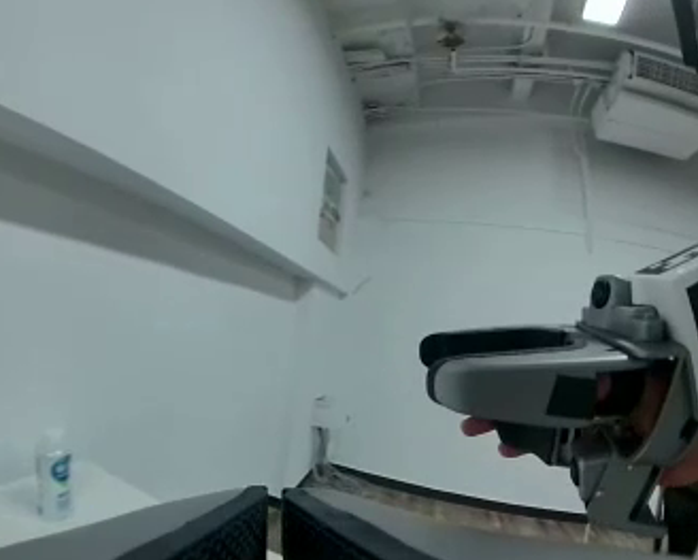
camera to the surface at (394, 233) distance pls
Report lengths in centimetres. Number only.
264.7
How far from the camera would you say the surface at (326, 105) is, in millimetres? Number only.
1827
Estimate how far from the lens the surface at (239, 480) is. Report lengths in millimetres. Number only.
1331
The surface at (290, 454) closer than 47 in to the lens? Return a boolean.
False
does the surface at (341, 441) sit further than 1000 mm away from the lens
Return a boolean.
True
